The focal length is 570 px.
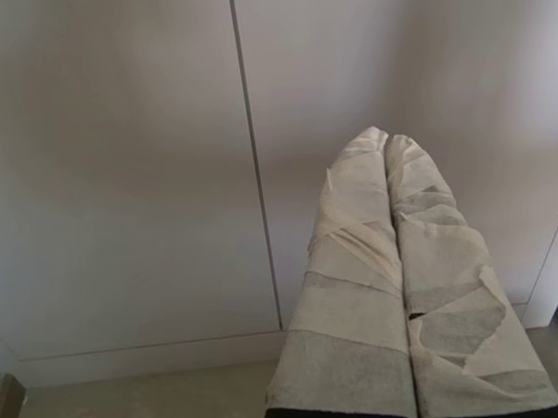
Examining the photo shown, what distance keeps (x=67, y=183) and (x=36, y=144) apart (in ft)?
0.22

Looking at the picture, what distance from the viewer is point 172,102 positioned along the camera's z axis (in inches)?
25.62

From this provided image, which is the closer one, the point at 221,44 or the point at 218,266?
the point at 221,44

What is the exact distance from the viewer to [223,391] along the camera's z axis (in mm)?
1075

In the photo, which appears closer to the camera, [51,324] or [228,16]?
[228,16]

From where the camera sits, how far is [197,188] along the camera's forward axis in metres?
0.75

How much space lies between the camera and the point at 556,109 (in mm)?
700

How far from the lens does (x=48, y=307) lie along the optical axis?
909mm

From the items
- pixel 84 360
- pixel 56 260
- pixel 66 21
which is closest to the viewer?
pixel 66 21

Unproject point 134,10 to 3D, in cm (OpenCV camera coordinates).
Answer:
(-14.1, -19.5, 56.6)

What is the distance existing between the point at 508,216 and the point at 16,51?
26.95 inches

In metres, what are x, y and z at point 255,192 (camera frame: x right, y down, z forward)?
(-0.032, -0.024, 0.770)

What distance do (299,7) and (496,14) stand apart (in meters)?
0.21

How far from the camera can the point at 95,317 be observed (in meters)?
0.94

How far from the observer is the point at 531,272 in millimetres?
969

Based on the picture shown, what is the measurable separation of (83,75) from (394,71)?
33.5 centimetres

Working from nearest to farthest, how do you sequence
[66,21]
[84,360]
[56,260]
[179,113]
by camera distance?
1. [66,21]
2. [179,113]
3. [56,260]
4. [84,360]

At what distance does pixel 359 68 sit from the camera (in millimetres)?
634

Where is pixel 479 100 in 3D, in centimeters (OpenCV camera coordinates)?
(24.4, -13.3, 68.1)

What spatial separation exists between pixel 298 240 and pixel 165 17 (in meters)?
0.38

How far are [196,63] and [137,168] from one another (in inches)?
6.67

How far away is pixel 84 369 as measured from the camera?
1.06 metres

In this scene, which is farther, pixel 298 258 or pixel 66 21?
pixel 298 258
